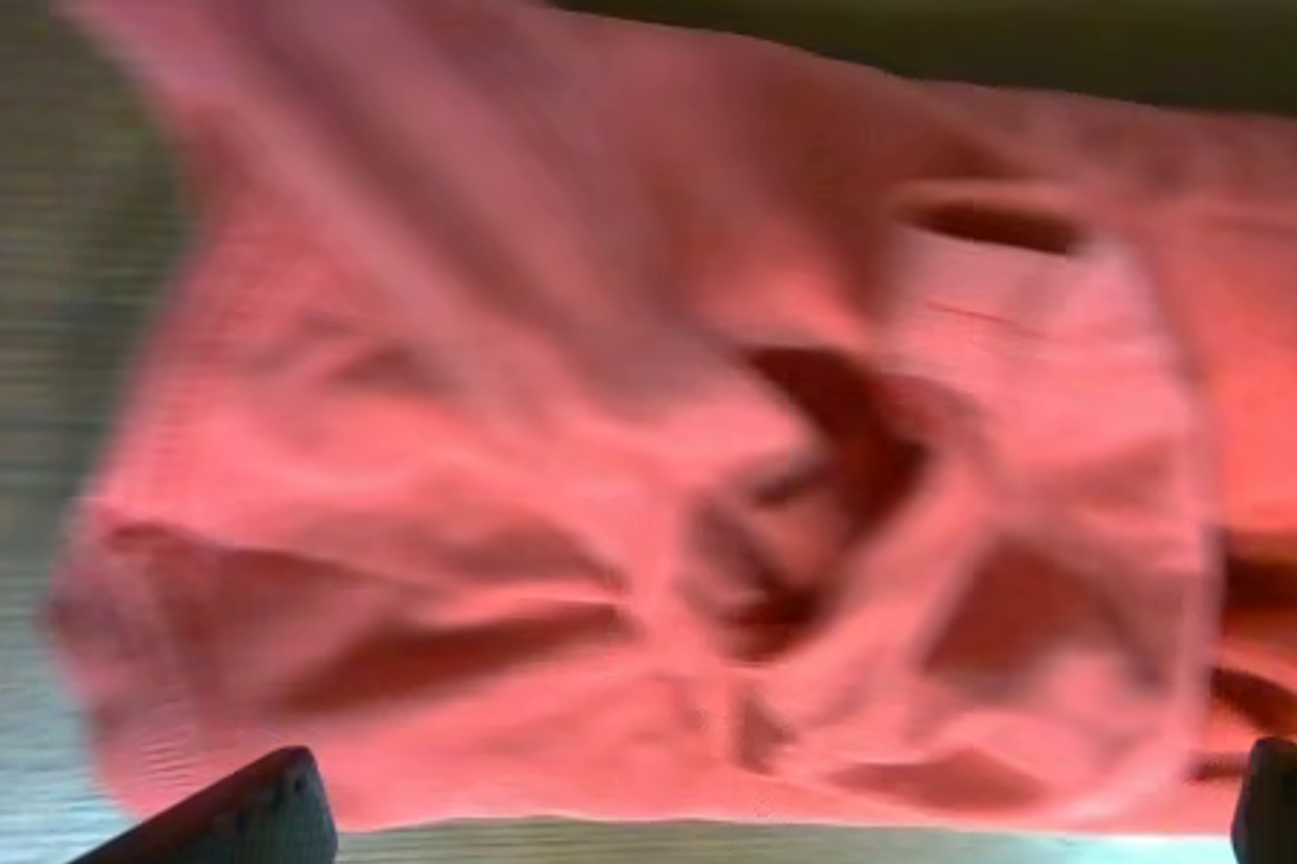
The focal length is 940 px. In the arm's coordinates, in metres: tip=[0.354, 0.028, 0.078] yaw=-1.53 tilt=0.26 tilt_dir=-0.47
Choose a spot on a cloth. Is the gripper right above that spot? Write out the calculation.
Cloth: pixel (798, 437)
Spot straight below the gripper: (735, 575)
Error right in the image ≈ 0.009 m
Error up in the image ≈ 0.026 m
Image right, in the arm's axes = (cos(yaw), sin(yaw)) = (cos(-1.53), sin(-1.53)) = (0.041, -0.999)
Image up, in the arm's axes = (-sin(yaw), cos(yaw)) = (0.999, 0.041)
Move = error right × image right + error up × image up = 0.009 × (0.041, -0.999) + 0.026 × (0.999, 0.041) = (0.026, -0.008) m
Target = tip + move = (0.354, 0.028) + (0.026, -0.008) = (0.380, 0.020) m
Distance to move = √(0.026² + (-0.008)²) = 0.027 m
Lined up (within 0.02 m)? 0.027 ≥ 0.02, so no
